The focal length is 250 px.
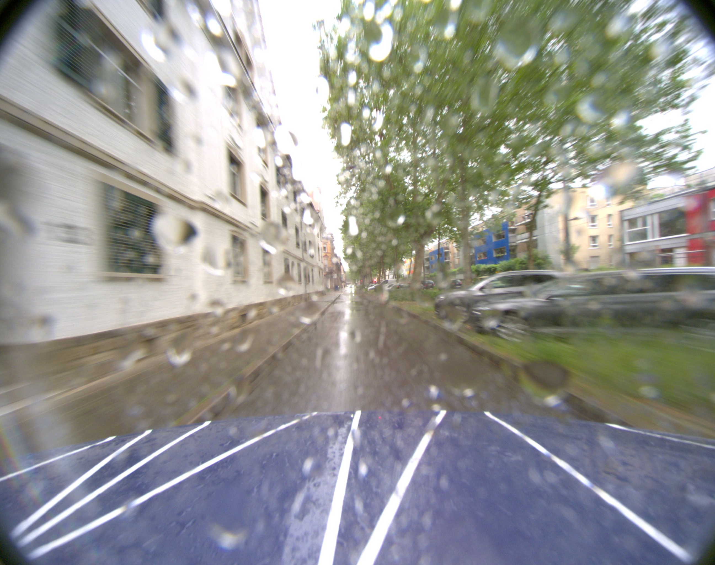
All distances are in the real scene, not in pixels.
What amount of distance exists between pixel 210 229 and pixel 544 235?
39.5 metres

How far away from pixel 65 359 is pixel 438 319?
8789 millimetres

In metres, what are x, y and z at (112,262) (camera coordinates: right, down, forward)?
(-4.34, -0.40, 4.42)

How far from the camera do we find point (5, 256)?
3.32m

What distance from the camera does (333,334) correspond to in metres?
8.48

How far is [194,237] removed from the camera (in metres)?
6.75

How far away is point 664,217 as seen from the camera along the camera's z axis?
2683cm

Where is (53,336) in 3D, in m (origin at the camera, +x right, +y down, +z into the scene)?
(-4.28, 0.71, 3.52)

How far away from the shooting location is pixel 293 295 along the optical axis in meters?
19.0

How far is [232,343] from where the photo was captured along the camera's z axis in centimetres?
709

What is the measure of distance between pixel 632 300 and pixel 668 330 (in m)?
0.65

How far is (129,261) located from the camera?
470 cm

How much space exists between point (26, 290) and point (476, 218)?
35207 millimetres

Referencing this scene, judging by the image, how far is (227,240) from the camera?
8248mm

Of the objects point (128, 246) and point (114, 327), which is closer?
point (114, 327)

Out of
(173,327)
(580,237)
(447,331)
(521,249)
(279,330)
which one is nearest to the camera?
(173,327)

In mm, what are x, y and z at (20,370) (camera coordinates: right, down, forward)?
(-4443, 1114, 3298)

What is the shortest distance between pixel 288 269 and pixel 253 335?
9121 millimetres

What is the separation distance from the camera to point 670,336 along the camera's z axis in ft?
13.2

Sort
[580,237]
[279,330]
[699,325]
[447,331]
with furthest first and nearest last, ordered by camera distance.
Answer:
[580,237] > [279,330] > [447,331] > [699,325]

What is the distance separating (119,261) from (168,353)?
86.8 inches

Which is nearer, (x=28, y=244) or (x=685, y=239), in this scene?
(x=28, y=244)

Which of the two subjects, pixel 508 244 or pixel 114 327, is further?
pixel 508 244
